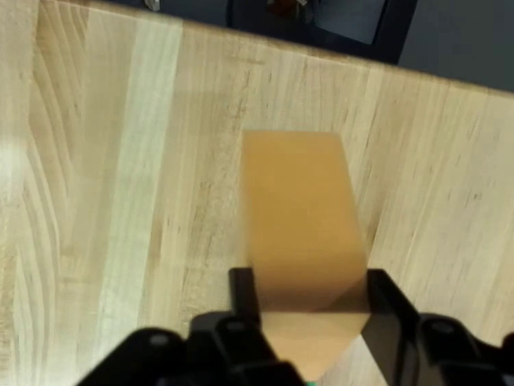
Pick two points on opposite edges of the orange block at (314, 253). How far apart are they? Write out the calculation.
Actual size: about 3.9 cm
Endpoints: (245, 259), (365, 249)
Apparent size = sqrt((365 - 245)^2 + (259 - 249)^2) = 120 px
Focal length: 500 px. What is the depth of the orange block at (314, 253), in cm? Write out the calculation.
Distance = focal length * actual size / apparent size = 500 * 3.9 / 120 = 16.2 cm
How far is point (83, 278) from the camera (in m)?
0.32
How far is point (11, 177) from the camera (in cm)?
29.6
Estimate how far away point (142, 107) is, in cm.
29.8
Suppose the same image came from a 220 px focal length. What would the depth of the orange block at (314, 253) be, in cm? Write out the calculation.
Distance = focal length * actual size / apparent size = 220 * 3.9 / 120 = 7.2 cm
